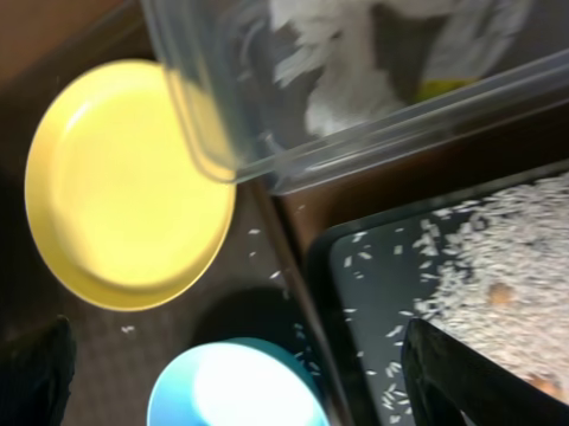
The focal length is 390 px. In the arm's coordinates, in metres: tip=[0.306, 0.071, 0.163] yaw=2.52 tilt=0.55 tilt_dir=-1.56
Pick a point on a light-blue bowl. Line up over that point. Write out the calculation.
Light-blue bowl: at (235, 382)
Where the gripper would land: (321, 267)
Offset right in the picture ≈ -0.061 m
Offset up in the picture ≈ -0.087 m
Picture right, in the arm's axes = (cos(yaw), sin(yaw)) = (cos(2.52), sin(2.52)) = (-0.813, 0.582)
Picture up, in the arm's axes = (-sin(yaw), cos(yaw)) = (-0.582, -0.813)
Move = offset right × picture right + offset up × picture up = -0.061 × (-0.813, 0.582) + (-0.087) × (-0.582, -0.813) = (0.100, 0.035) m
New position = tip + move = (0.306, 0.071) + (0.100, 0.035) = (0.406, 0.106) m
Distance to move = √(0.100² + 0.035²) = 0.106 m
Lined up already (within 0.02 m)? 0.106 ≥ 0.02, so no
